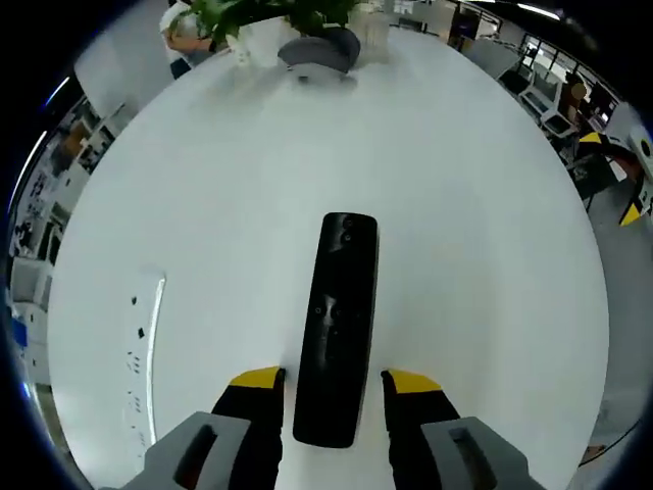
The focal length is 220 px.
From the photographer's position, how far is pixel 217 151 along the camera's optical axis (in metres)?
0.20

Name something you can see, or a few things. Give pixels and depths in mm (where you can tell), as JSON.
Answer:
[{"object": "white power strip", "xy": [145, 348]}, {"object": "dark headset", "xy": [318, 51]}, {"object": "potted plant", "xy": [265, 14]}, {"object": "white table", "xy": [480, 203], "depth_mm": 170}]

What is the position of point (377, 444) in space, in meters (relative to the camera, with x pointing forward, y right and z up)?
(0.108, 0.027, -0.127)

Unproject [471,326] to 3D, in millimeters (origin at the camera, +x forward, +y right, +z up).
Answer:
(134, 100, -48)

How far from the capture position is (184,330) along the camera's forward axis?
0.14 meters

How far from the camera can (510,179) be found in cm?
18.3

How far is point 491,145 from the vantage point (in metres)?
0.20

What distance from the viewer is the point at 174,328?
13.6 centimetres

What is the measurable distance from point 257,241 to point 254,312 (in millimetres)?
55

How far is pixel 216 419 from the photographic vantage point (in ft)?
0.17

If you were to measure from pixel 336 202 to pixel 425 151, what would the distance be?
0.12 meters

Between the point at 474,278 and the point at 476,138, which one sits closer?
the point at 474,278

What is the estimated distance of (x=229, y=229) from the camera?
0.539 feet

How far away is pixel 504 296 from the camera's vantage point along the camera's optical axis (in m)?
0.14

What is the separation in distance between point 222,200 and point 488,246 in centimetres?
24.3

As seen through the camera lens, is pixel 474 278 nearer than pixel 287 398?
No

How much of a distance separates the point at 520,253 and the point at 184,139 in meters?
0.45

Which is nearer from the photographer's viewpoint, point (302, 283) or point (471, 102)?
point (302, 283)
